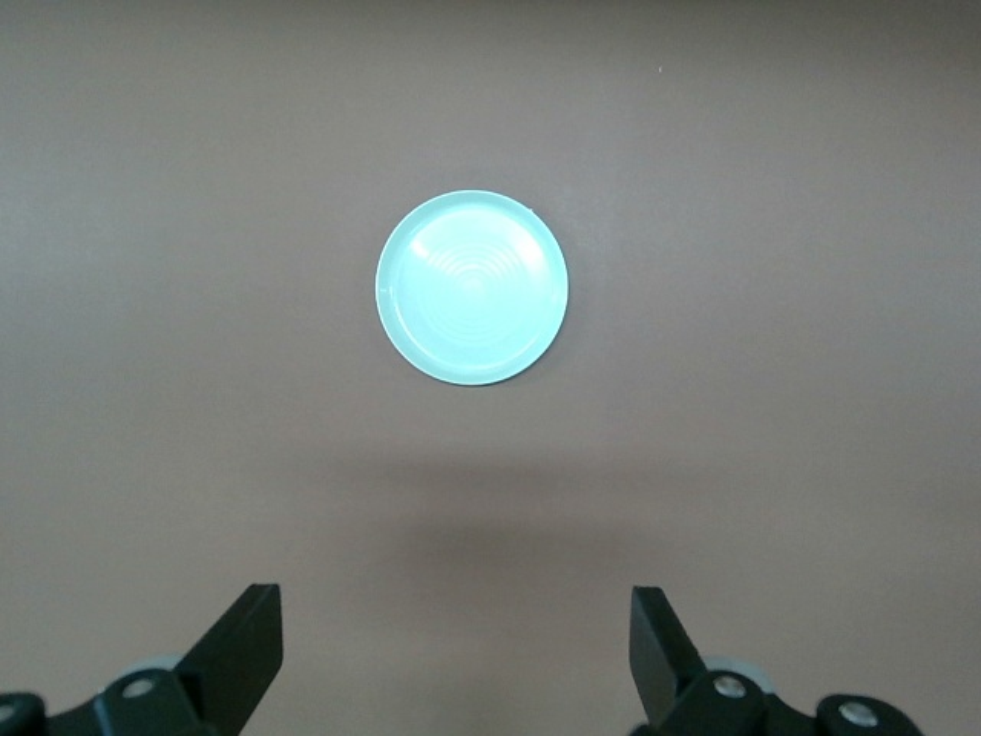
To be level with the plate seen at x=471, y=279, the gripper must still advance forty-three centimetres.
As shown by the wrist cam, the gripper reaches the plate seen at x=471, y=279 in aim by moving up.
